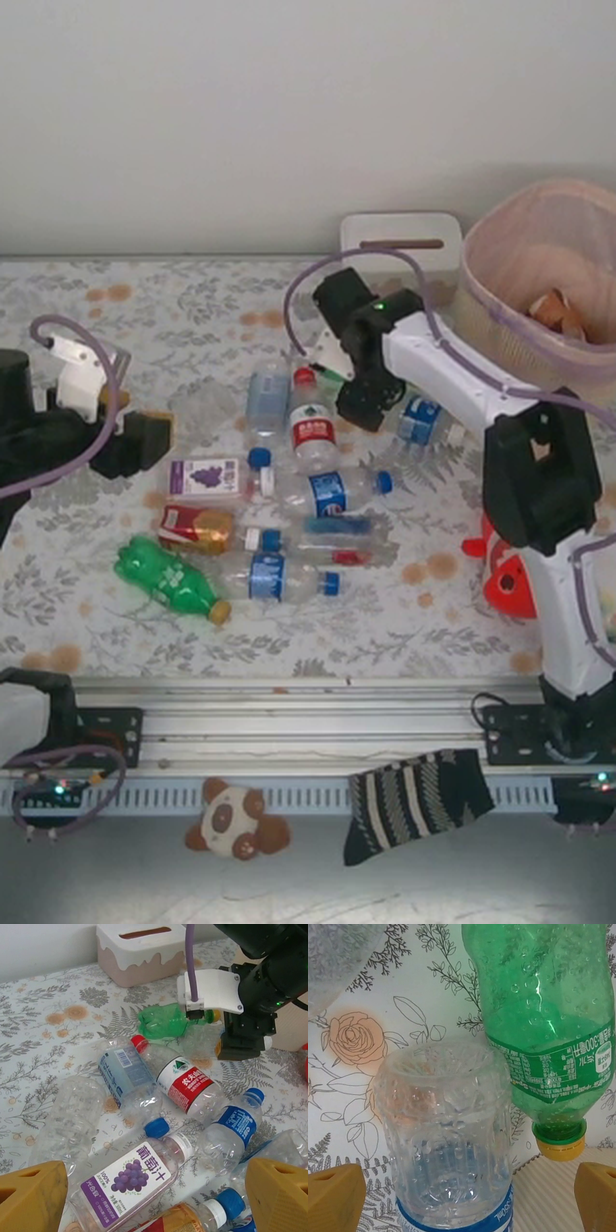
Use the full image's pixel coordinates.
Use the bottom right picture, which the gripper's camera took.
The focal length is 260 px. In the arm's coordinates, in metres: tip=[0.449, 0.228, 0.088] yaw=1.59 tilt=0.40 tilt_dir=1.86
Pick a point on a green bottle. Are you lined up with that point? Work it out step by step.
Green bottle: at (547, 1021)
Spot straight below the gripper: (423, 1098)
Error right in the image ≈ 0.040 m
Error up in the image ≈ 0.050 m
Image right, in the arm's axes = (cos(yaw), sin(yaw)) = (cos(1.59), sin(1.59)) = (-0.019, 1.000)
Image up, in the arm's axes = (-sin(yaw), cos(yaw)) = (-1.000, -0.019)
Move = error right × image right + error up × image up = 0.040 × (-0.019, 1.000) + 0.050 × (-1.000, -0.019) = (-0.051, 0.039) m
Target = tip + move = (0.449, 0.228) + (-0.051, 0.039) = (0.398, 0.267) m
Distance to move = √((-0.051)² + 0.039²) = 0.064 m
Lined up (within 0.02 m)? 0.064 ≥ 0.02, so no
